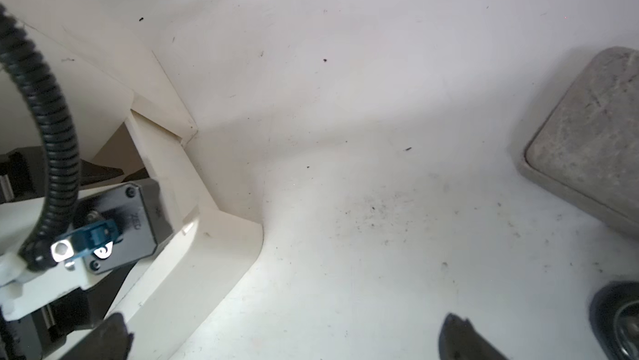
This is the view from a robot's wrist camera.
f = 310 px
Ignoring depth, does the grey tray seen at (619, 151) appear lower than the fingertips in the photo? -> no
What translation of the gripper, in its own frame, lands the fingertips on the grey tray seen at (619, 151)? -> 6.0 in to the right / 1.1 in up / 2.5 in forward
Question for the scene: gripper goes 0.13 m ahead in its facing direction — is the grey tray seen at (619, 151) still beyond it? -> no
